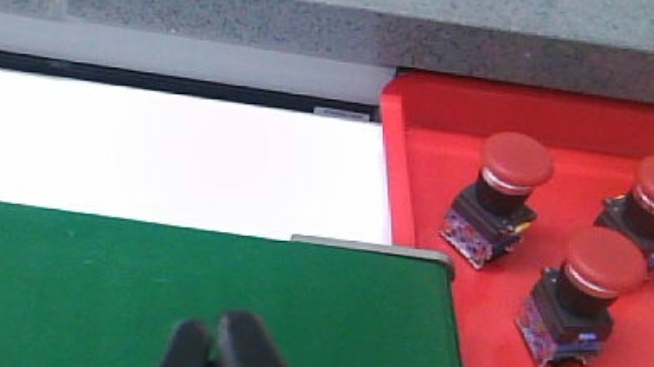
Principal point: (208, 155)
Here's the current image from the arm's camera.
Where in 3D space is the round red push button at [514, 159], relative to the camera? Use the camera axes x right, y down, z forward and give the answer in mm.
(161, 2, 438)

